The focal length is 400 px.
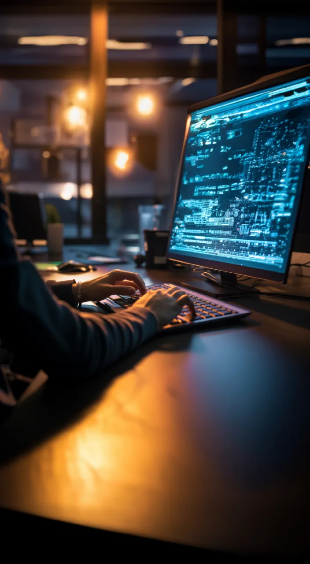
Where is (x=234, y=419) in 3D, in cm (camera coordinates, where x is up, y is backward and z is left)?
(-15, -43, -8)

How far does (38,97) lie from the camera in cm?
691

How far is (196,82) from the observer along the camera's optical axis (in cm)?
621

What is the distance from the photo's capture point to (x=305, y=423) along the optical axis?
16.7 inches

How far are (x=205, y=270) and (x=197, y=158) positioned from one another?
1.70 feet

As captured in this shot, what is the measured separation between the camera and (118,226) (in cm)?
661

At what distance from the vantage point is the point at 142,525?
291mm

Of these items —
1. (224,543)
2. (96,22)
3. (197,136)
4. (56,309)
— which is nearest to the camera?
(224,543)

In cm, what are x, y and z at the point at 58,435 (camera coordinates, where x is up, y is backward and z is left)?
(-15, -40, 10)

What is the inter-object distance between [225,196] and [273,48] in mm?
5200

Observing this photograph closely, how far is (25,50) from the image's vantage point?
5488 mm

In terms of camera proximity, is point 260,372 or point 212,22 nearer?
point 260,372

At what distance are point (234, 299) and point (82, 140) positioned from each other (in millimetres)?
4435

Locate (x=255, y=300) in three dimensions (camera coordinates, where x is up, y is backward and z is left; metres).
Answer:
(-0.05, -1.04, -0.26)

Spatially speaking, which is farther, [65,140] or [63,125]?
[65,140]

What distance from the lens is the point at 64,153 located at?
653 cm

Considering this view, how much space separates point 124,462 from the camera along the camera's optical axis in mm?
356

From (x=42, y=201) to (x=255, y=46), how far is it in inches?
150

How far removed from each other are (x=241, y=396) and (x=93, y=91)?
3352 mm

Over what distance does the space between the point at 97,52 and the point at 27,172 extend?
3771 millimetres

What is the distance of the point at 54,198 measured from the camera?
21.1 ft

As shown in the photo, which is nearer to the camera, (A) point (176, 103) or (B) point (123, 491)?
(B) point (123, 491)

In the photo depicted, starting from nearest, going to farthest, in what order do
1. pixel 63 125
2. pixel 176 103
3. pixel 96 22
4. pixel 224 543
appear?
pixel 224 543 → pixel 96 22 → pixel 63 125 → pixel 176 103
